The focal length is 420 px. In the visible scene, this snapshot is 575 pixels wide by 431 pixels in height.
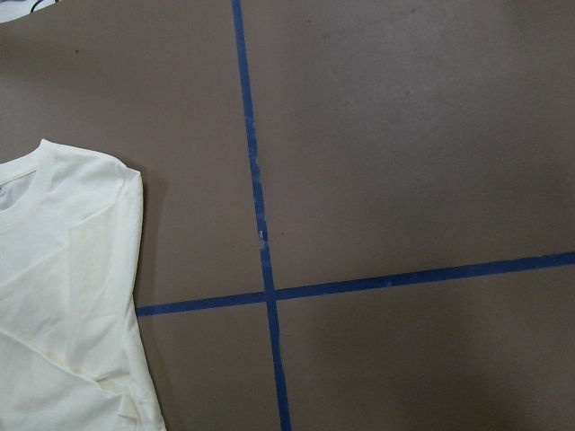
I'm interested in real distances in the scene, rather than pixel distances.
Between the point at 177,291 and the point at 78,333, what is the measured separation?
0.13 metres

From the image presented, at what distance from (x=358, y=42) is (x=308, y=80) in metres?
0.06

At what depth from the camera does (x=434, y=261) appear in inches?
13.98

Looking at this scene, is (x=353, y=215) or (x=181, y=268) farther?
(x=181, y=268)

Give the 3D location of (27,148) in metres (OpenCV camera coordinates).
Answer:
(-0.325, -0.082, 0.516)

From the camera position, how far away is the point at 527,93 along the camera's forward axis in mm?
347

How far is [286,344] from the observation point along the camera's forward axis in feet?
1.27

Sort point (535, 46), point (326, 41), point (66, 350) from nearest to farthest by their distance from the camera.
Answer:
point (535, 46) → point (326, 41) → point (66, 350)

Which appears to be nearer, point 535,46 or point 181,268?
point 535,46

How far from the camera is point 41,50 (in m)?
0.53

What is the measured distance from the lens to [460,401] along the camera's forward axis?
0.34m

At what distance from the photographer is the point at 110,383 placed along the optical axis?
0.43 meters

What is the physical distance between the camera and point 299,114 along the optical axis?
40.9cm

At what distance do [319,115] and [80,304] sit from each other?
12.79 inches

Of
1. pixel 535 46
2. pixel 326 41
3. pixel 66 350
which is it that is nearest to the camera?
pixel 535 46

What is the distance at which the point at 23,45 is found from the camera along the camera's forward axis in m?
0.54

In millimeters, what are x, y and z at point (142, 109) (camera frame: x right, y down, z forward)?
(-165, -119, 469)

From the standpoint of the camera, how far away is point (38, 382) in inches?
18.25

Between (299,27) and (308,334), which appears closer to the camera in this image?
(308,334)

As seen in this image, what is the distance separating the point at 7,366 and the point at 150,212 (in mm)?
254

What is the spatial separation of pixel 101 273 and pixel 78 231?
0.06 metres

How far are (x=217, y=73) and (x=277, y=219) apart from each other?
0.570ft

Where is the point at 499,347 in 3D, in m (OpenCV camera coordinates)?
(0.169, 0.107, 0.333)
